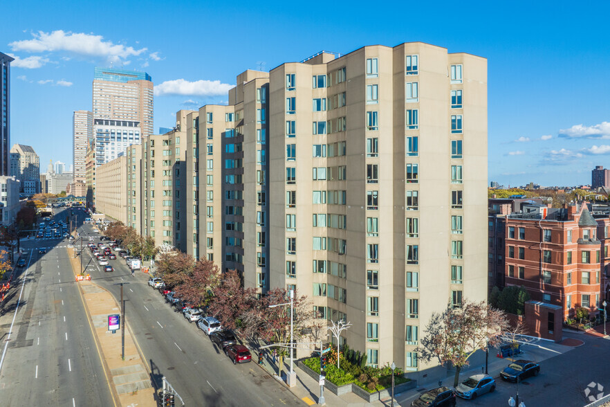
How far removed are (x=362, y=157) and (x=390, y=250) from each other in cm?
993

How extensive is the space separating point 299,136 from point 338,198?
8.53 m

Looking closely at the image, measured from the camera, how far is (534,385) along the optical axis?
38719 millimetres

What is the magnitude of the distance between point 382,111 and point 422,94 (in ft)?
13.5

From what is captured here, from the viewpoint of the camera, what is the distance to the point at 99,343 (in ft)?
156

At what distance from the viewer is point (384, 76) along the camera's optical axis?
132 ft

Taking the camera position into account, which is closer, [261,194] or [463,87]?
[463,87]

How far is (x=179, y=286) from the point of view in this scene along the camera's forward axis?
6016 cm

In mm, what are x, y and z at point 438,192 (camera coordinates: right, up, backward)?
(13664, 1094, -40625)

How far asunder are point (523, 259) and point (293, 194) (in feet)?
132

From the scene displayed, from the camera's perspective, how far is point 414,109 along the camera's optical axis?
39.7 m

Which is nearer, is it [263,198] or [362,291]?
[362,291]

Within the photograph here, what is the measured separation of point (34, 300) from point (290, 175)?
5161cm

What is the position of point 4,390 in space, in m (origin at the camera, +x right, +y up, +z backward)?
(-26.95, -16.78, -35.69)

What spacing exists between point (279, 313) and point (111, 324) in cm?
1960

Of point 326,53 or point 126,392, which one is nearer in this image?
point 126,392

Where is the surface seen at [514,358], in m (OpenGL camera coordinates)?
(23.82, -17.60, -45.31)

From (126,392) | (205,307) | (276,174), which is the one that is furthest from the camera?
(205,307)

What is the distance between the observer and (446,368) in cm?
4078

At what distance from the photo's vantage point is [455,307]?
41.6 metres

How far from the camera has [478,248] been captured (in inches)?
1686

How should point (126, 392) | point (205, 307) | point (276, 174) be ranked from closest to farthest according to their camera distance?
point (126, 392)
point (276, 174)
point (205, 307)

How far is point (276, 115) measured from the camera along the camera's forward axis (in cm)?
4762
